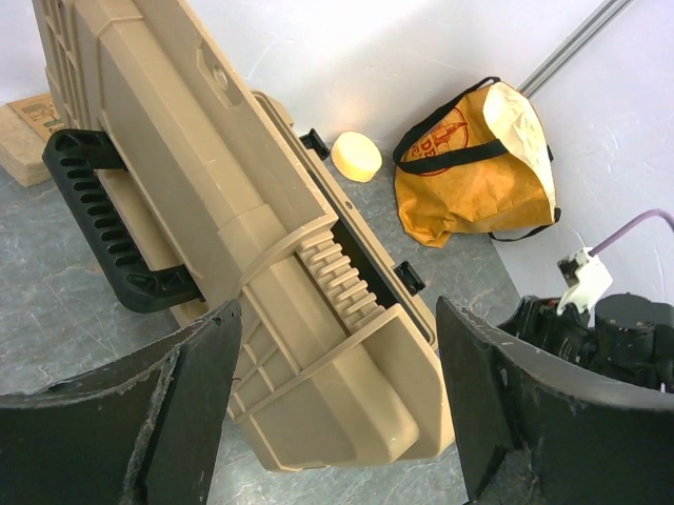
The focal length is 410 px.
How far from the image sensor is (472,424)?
0.354 ft

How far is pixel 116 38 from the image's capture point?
0.761ft

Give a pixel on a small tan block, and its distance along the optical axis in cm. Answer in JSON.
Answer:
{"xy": [26, 136], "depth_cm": 53.3}

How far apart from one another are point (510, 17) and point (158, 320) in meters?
0.812

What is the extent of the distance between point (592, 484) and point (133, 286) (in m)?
0.246

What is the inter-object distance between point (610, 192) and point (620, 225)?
0.236 feet

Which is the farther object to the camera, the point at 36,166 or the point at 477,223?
the point at 477,223

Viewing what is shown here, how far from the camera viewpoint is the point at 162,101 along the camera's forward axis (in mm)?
224

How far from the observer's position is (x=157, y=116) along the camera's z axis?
22.6 centimetres

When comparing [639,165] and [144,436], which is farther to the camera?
[639,165]

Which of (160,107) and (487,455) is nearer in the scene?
(487,455)

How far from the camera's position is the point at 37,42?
1.814 feet

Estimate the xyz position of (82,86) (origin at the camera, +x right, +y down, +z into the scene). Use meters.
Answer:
(-0.188, -0.120, 0.294)

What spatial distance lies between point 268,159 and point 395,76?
2.268 ft

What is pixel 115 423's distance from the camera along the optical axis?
6.6 centimetres

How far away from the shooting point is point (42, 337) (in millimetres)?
475

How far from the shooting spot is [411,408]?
0.647 ft

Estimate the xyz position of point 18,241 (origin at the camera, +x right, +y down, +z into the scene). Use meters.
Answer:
(-0.408, -0.015, 0.513)
